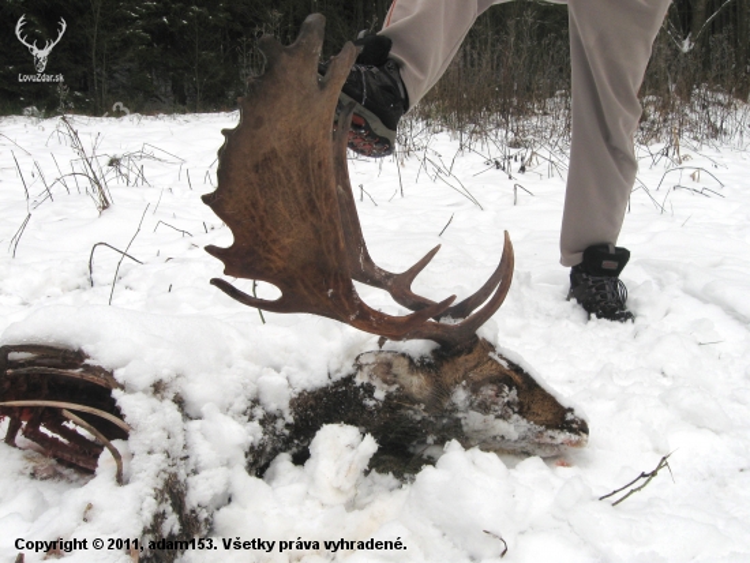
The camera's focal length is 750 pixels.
Q1. Determine the physical width of the hiking boot seen at (x=374, y=98). Tell me briefly.
A1. Side to side, the width of the hiking boot seen at (x=374, y=98) is about 10.5 cm.

